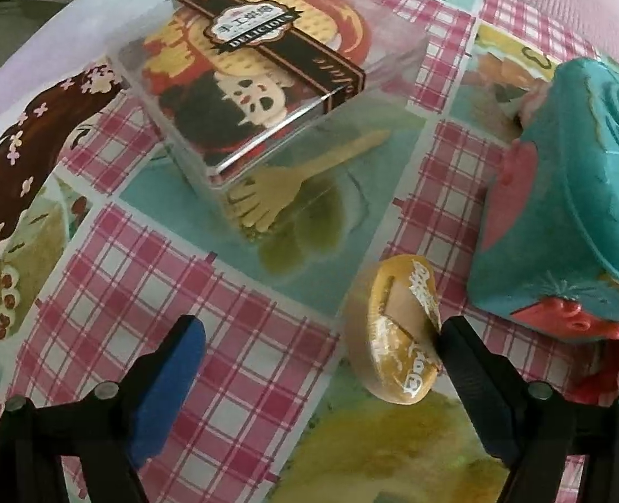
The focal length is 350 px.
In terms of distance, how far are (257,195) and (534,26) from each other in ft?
0.909

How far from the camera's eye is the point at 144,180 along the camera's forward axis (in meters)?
0.151

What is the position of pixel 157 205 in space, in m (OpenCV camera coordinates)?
(-0.069, -0.020, 0.147)

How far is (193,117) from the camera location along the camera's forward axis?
9.3cm

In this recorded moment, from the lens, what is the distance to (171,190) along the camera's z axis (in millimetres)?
150

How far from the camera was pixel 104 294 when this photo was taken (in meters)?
0.132

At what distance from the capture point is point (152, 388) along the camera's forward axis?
3.01 inches

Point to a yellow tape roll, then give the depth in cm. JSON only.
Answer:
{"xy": [394, 331], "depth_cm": 10.4}

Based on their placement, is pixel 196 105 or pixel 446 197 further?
pixel 446 197

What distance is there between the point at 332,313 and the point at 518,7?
31.0cm

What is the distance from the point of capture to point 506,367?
7.9cm

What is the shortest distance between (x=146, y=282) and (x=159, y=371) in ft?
0.206

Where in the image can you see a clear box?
[253, 77]

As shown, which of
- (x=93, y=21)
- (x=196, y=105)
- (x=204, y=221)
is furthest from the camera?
(x=93, y=21)

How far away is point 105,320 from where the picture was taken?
128 millimetres

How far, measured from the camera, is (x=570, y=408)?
0.195 feet

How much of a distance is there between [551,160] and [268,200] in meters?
0.107

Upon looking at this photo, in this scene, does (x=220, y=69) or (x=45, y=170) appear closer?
(x=220, y=69)

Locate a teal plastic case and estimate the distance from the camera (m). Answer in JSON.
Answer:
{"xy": [603, 201], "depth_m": 0.056}

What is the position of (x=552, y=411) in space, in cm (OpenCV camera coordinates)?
(5.6, 3.9, 6.0)
